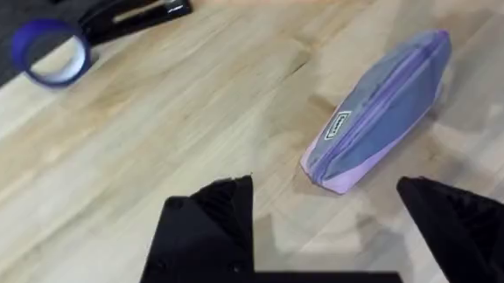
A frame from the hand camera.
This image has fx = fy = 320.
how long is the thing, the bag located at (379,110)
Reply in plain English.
It comes to about 8.6 in.

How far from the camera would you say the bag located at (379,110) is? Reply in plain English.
Depth: 12.5 in.

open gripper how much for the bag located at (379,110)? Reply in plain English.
I'd estimate 3.0 in.

